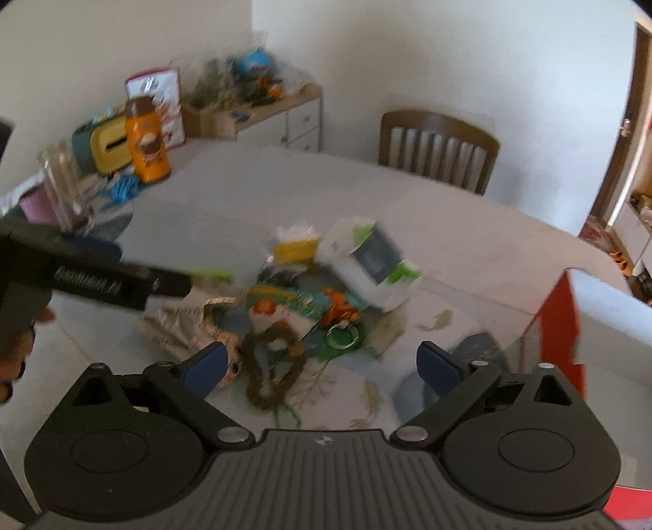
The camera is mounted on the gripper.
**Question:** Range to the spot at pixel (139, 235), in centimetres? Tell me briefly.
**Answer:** I'd estimate 42.8 cm.

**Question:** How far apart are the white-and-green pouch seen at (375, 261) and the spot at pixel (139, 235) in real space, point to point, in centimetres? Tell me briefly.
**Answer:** approx 37.4 cm

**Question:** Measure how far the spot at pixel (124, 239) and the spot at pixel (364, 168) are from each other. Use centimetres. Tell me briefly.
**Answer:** Best guess: 48.1 cm.

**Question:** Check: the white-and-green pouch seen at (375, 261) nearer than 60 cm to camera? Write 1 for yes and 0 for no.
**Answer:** 1

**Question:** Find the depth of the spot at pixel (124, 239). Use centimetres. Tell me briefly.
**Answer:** 41.6 cm or so.

